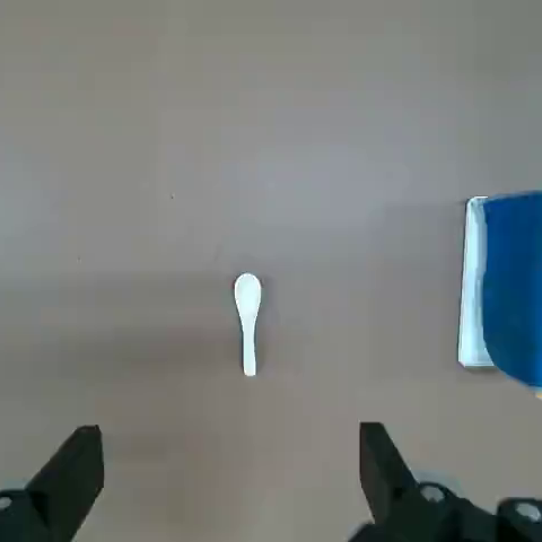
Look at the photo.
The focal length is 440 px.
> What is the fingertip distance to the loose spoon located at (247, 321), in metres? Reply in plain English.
The distance separating the loose spoon located at (247, 321) from the fingertips is 0.449 m.
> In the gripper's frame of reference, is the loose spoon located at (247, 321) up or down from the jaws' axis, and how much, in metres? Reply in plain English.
The TCP, moving up or down in the gripper frame to center on the loose spoon located at (247, 321), needs to go 0.064 m down.
